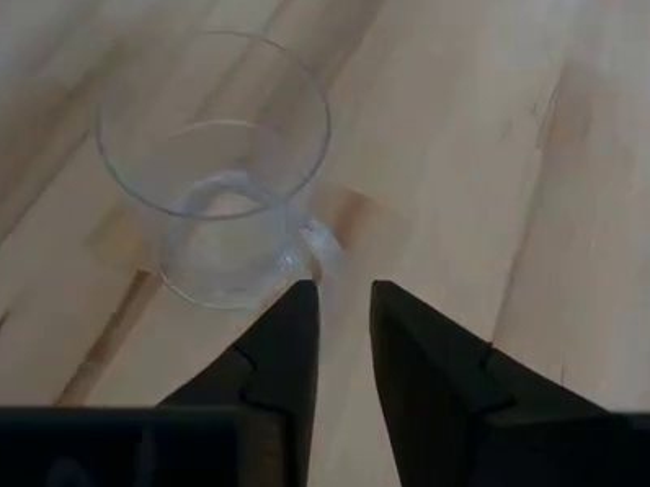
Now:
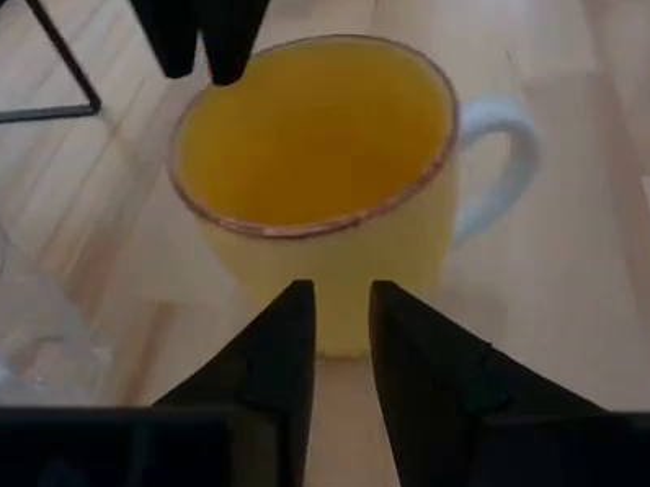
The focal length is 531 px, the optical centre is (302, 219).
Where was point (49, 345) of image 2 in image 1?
[232, 195]
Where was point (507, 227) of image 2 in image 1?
out of view
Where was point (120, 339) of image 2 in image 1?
[309, 214]
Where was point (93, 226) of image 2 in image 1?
[279, 82]
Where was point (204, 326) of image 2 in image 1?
[398, 231]
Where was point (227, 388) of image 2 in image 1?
on the gripper
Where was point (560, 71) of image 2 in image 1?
out of view
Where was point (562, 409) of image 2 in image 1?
on the gripper
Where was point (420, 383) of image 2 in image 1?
on the gripper
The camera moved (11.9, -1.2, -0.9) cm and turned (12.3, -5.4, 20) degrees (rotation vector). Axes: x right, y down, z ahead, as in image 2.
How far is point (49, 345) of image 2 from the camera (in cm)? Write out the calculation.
Match in image 1: (232, 195)
Lens distortion: small
Corrected for the turn = (232, 195) rotated by (-12.3, 5.4, -20) degrees = (297, 324)
Disparity in x = 297 - 49 = 248 px
Pixels from centre = 297 - 302 = -5 px
Depth = (focal length * move right - pixels from centre * move ahead) / disparity = (531 * 11.9 - (-5) * (-0.9)) / 248 = (6318.9 - 4.5) / 248 = 6314.4 / 248 = 25.5 cm
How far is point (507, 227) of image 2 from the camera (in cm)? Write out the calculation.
Match in image 1: out of view, so can't triangulate
Estimated depth ≈ 24.2 cm
